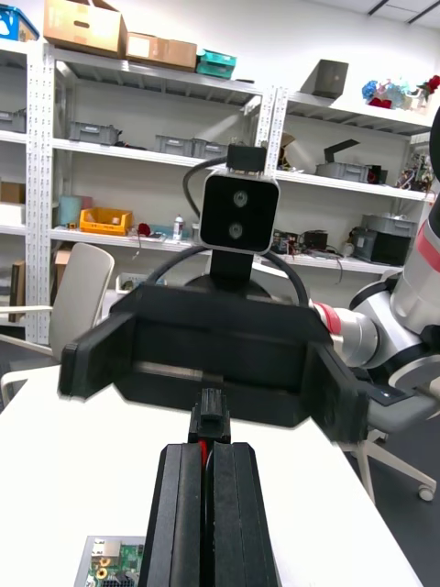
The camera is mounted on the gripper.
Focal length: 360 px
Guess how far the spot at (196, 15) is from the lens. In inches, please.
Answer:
95.0
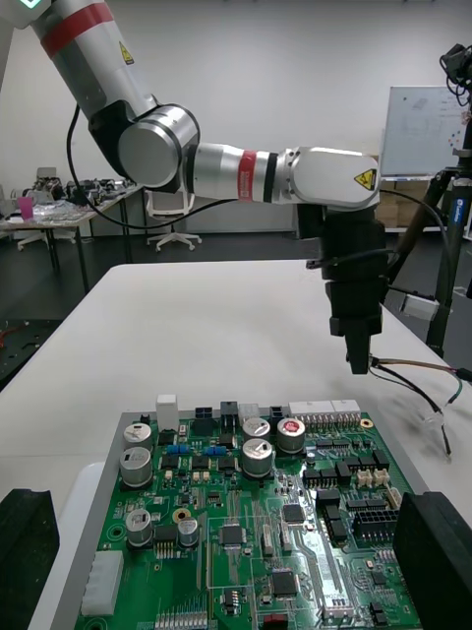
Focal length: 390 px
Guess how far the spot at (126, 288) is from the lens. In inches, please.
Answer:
40.9
